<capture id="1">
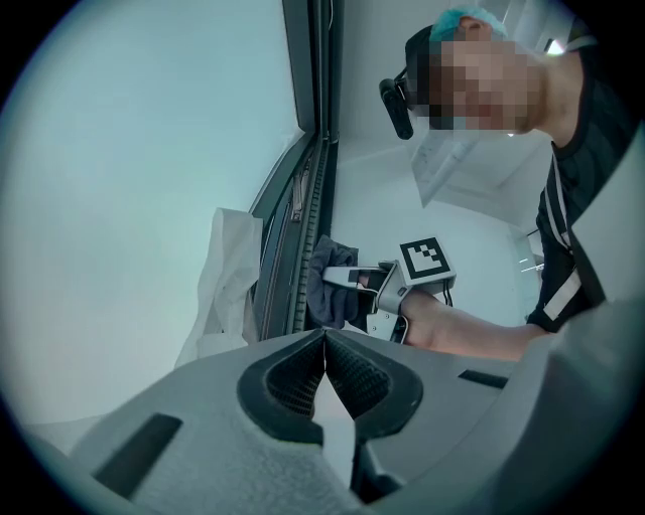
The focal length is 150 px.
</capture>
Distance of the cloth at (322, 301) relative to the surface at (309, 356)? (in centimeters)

roughly 14.6 cm

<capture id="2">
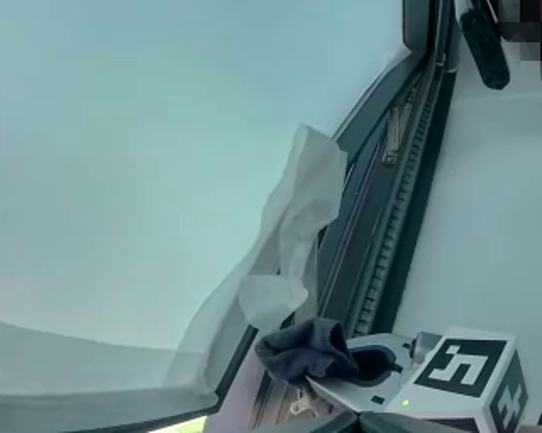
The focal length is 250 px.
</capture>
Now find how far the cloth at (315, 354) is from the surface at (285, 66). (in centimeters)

roughly 31.2 cm

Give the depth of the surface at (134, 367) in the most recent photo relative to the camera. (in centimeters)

roughly 24.0 cm

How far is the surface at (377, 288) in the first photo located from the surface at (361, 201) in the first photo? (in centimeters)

roughly 27.4 cm

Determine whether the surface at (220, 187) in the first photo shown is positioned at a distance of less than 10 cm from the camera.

no

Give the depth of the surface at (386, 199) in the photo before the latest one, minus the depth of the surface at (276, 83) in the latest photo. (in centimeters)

8.5 cm

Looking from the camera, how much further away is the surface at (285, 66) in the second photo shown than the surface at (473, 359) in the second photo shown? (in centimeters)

roughly 19.3 cm

